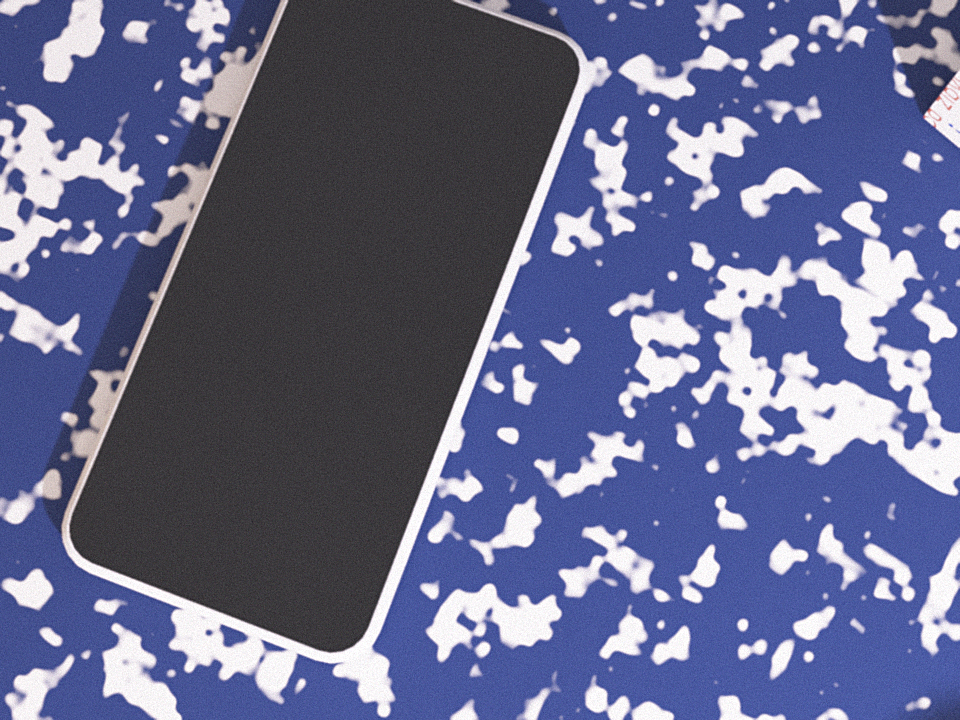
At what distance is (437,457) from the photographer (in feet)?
1.17

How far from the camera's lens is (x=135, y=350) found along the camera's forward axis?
364mm

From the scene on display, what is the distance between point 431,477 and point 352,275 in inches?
1.97

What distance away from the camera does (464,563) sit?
1.184 feet

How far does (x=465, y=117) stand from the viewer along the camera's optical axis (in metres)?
0.37

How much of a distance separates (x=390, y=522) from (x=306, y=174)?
0.08 metres

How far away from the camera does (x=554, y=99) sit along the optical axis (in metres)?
0.37

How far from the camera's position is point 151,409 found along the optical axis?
14.17 inches

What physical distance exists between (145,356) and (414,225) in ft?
0.23

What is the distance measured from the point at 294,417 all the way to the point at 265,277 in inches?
1.32

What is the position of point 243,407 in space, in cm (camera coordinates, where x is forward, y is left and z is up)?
(36.0, 5.4, -1.1)

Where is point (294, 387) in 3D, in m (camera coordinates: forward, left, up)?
(0.360, 0.042, -0.006)

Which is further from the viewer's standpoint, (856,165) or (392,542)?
(856,165)

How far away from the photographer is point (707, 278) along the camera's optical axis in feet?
1.22

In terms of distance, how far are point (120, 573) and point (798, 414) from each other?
0.16 m

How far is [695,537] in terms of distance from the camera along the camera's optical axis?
0.36 meters

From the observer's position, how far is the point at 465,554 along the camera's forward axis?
1.185 feet

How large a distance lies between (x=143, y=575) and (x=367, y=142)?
11.2cm

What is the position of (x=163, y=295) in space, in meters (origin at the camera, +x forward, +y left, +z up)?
(0.365, 0.073, 0.015)
